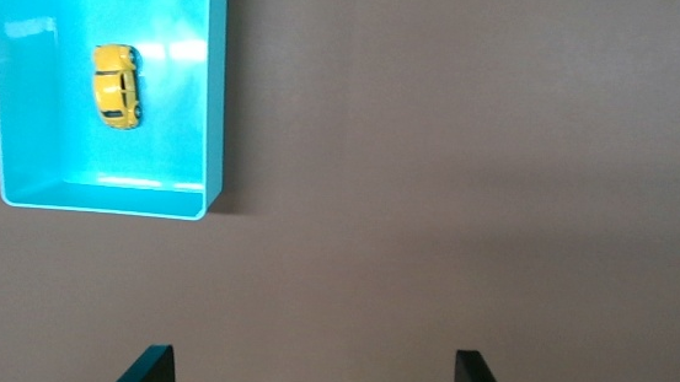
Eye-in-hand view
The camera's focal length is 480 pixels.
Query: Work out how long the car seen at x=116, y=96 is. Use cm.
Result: 10.3 cm
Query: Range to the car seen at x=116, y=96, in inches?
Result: 23.3 in
